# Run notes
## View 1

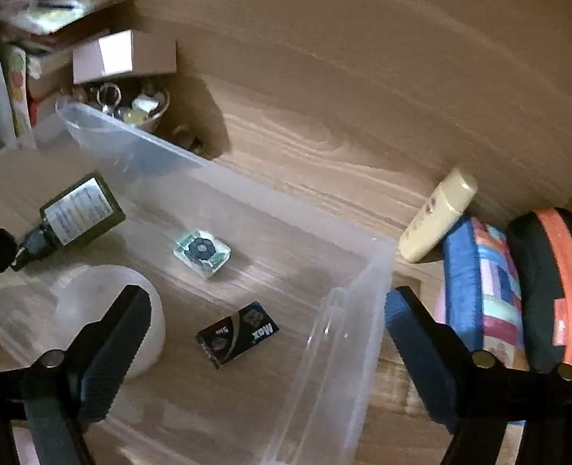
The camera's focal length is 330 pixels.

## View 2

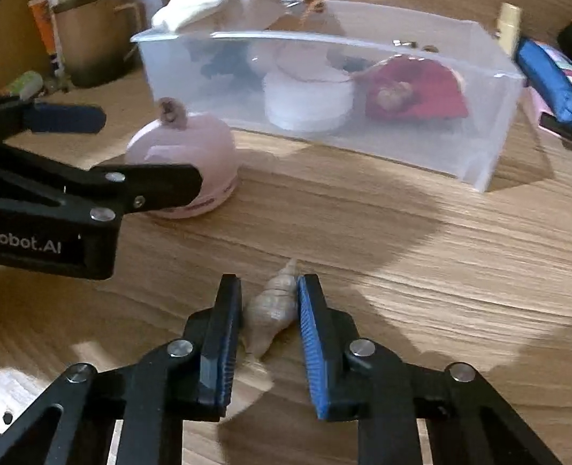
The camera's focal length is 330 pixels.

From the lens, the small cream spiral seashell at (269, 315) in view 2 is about 12 centimeters away.
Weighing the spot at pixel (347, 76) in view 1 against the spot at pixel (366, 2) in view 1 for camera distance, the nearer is the spot at pixel (366, 2) in view 1.
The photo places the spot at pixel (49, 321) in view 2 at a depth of 12 centimeters.
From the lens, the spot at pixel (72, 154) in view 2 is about 22 centimeters away.
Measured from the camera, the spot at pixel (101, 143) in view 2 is 23 centimeters away.
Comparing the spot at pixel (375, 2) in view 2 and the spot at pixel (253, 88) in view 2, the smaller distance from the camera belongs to the spot at pixel (253, 88) in view 2.
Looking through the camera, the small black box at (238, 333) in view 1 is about 20 centimeters away.
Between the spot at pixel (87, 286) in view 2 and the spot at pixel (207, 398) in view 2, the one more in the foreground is the spot at pixel (207, 398) in view 2.
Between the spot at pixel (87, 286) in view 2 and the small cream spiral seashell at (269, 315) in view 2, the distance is 9 centimeters.
